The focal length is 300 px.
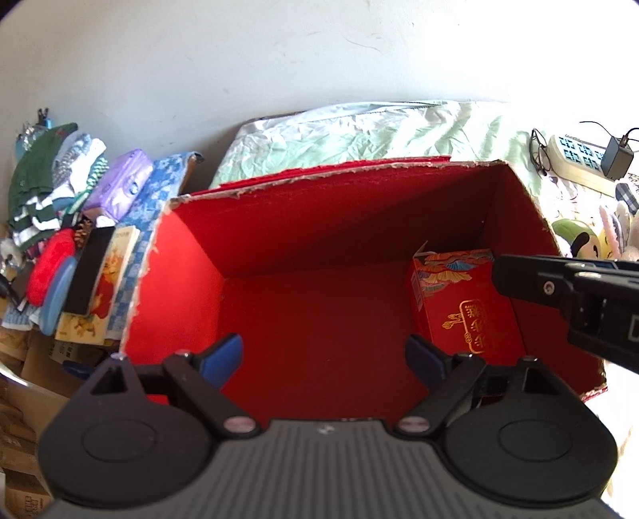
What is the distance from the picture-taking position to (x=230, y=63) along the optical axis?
45.7 cm

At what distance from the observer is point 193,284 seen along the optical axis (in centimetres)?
27.0

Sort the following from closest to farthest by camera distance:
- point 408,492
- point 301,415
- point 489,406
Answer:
point 408,492, point 489,406, point 301,415

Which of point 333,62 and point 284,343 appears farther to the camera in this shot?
point 333,62

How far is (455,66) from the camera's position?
429 millimetres

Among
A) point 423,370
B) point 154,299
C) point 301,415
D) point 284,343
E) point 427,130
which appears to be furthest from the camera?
point 427,130

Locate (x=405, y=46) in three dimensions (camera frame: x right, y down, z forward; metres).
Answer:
(0.140, -0.393, 0.413)

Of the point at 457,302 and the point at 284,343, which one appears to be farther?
the point at 284,343

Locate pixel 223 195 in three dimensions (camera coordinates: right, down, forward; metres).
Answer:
(-0.082, -0.055, 0.220)

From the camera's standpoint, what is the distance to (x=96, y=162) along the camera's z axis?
20.20 inches

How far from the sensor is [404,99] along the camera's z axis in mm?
505

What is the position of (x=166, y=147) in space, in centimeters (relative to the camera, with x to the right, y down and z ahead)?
(-39.8, -29.3, 61.9)

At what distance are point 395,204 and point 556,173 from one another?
13.65 inches

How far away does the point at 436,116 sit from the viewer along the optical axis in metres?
0.458

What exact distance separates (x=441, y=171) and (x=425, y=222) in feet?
0.188

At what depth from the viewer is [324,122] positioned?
489 millimetres

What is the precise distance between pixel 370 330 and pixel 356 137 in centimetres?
32.6

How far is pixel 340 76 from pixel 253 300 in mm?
441

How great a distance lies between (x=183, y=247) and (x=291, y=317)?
12.6 cm

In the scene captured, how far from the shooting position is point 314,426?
0.198 ft

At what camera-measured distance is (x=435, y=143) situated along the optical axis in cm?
42.2

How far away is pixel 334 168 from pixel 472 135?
34.6 centimetres
